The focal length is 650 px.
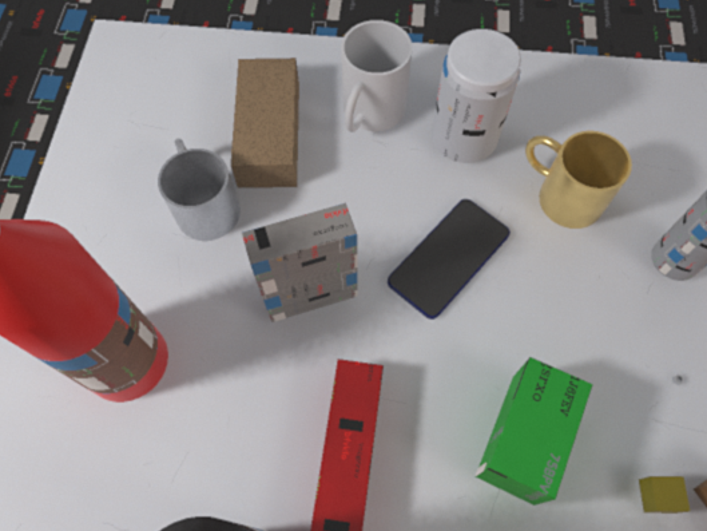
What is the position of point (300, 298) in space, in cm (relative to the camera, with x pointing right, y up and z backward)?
(-5.5, -3.4, -66.2)

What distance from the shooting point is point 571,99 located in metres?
0.815

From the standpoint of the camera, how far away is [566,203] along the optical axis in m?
0.704

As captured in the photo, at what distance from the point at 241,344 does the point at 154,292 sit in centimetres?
11.6

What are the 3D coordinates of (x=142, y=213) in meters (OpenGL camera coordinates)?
(-0.246, 0.061, -0.753)

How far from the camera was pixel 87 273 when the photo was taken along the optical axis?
1.568 ft

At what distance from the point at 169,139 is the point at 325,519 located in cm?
48.1

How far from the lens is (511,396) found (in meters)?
0.617

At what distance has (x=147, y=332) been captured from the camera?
61.7 centimetres

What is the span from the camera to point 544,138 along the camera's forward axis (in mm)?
703

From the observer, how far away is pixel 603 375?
26.46 inches

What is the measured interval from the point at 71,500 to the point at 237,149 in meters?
0.396

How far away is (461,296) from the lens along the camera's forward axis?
70.8 cm

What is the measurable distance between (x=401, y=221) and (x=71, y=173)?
1.313ft

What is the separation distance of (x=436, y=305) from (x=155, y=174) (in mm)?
368

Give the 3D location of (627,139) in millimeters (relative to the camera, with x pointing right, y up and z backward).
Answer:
(335, 154, -789)

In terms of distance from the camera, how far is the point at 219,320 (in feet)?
2.294
